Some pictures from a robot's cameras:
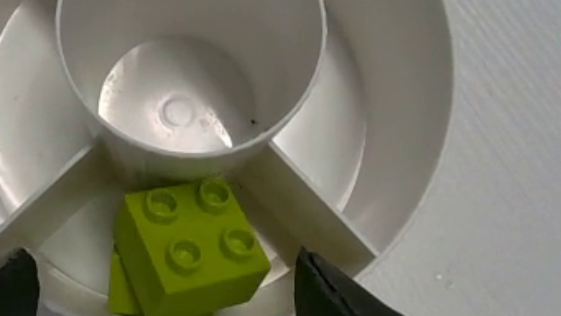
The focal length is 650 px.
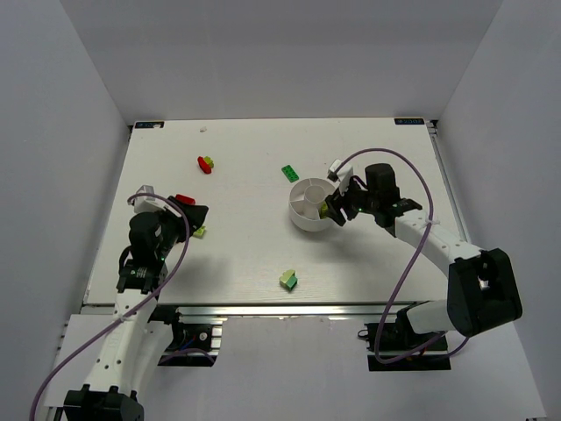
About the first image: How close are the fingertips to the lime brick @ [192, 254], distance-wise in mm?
14 mm, roughly.
